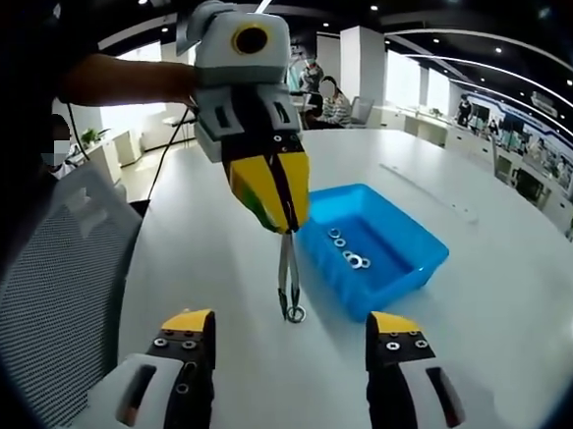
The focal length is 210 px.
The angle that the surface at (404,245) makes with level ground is 80 degrees.
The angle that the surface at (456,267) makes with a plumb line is 90 degrees.
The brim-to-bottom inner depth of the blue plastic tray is 50 millimeters.
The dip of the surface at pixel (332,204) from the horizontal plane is 84 degrees.
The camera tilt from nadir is 56 degrees.
